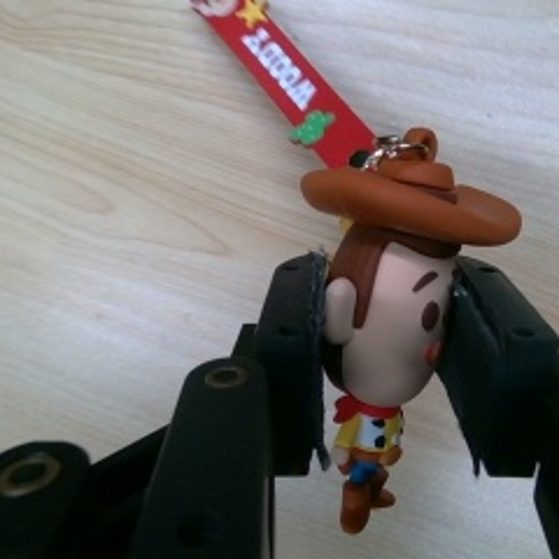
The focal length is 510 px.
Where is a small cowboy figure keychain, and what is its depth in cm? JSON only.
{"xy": [420, 215], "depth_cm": 8.5}
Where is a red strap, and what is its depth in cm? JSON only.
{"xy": [329, 131], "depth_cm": 16.3}
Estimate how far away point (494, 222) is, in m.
0.084
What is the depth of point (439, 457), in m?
0.178
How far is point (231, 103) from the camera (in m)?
0.183
